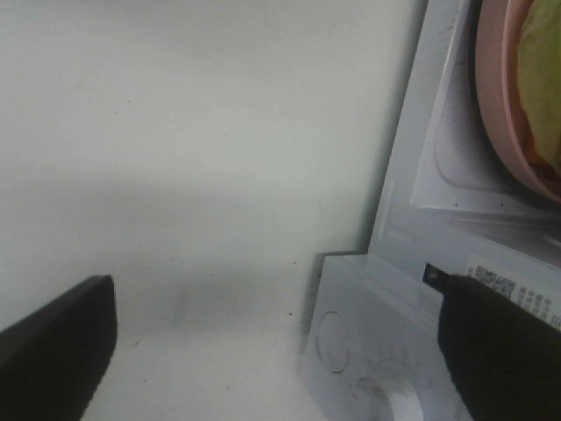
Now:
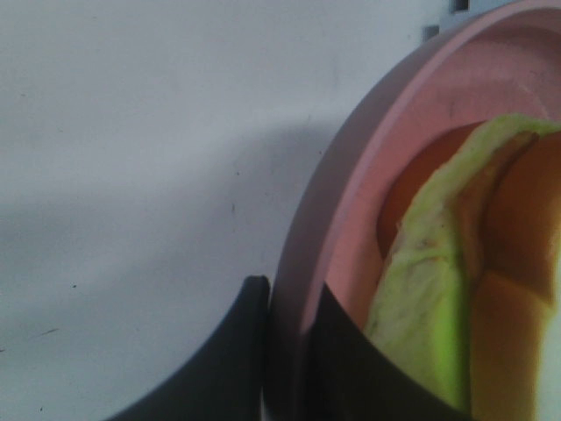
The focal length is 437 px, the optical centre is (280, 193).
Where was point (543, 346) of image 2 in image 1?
out of view
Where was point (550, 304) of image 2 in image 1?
out of view
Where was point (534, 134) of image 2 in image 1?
out of view
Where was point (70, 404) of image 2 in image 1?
out of view
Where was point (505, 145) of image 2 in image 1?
out of view
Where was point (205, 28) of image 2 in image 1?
[7, 257]
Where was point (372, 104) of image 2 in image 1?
moved
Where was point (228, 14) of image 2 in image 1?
[41, 244]
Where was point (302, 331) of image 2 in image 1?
on the gripper
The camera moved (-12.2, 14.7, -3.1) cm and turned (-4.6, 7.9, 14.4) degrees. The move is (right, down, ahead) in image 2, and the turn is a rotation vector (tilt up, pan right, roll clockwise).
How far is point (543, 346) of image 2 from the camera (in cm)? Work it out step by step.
In image 1: out of view, so can't triangulate
Estimated depth ≈ 11.4 cm
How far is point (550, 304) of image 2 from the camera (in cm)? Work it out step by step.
In image 1: out of view, so can't triangulate
Estimated depth ≈ 11.3 cm
